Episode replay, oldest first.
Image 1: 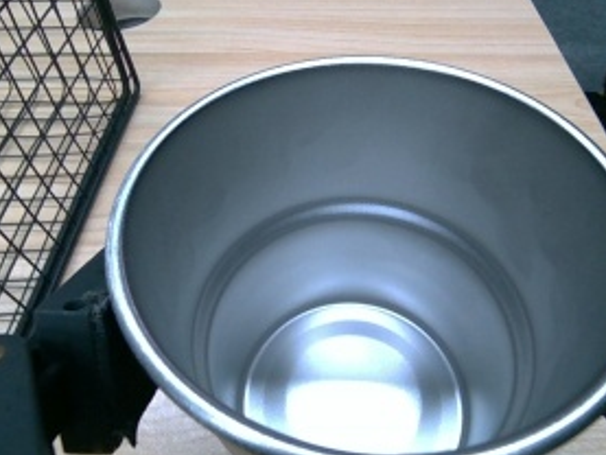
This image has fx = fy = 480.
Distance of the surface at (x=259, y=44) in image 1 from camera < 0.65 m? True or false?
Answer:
true
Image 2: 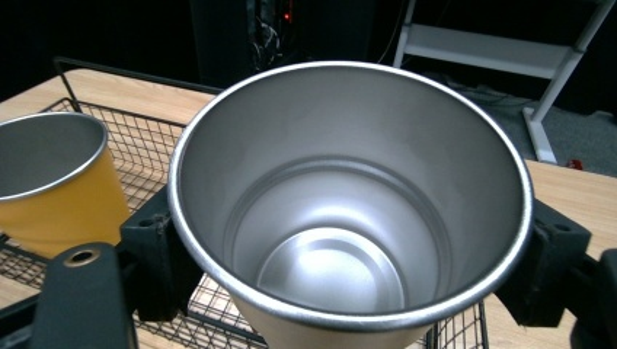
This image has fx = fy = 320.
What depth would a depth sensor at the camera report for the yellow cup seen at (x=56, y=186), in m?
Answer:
approx. 0.174 m
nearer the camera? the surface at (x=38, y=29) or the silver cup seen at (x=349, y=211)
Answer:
the silver cup seen at (x=349, y=211)
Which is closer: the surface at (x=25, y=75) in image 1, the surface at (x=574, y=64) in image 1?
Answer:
the surface at (x=25, y=75) in image 1
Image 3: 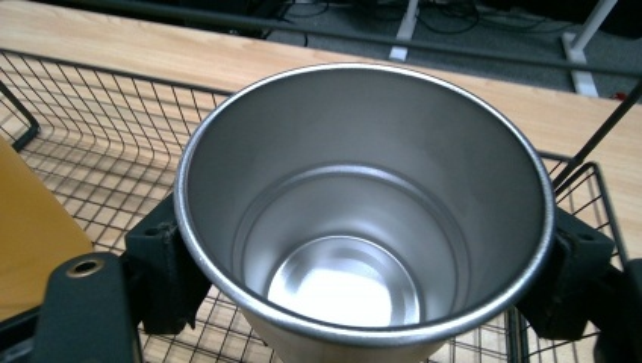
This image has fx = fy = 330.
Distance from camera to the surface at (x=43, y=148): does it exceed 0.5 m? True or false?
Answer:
false
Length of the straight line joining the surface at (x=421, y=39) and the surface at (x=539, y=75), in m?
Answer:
approx. 0.517 m
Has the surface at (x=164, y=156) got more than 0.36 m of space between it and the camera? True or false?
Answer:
false
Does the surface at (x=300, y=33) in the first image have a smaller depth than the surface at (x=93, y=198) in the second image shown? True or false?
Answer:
false
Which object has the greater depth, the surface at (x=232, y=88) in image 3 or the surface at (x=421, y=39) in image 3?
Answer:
the surface at (x=421, y=39) in image 3
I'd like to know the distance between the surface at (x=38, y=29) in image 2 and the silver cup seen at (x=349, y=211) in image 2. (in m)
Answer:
approx. 1.435 m
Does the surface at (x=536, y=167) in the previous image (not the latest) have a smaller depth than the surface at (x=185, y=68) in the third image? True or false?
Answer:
false
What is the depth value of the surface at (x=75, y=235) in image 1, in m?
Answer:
approx. 0.175 m
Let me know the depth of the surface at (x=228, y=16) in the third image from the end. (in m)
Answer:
approx. 0.281 m
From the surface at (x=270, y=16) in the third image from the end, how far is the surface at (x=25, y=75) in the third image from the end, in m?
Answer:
approx. 0.135 m
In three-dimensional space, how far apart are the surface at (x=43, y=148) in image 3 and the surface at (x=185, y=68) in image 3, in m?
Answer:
approx. 0.135 m
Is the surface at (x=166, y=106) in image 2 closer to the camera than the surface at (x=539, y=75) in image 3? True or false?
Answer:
true
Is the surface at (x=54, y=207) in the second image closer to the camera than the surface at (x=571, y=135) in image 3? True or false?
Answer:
true
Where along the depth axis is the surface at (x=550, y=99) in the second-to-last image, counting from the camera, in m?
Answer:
approx. 1.478 m
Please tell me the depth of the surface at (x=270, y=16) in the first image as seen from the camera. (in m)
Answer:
approx. 0.279 m
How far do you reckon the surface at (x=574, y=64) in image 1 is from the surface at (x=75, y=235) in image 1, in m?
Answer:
approx. 1.512 m
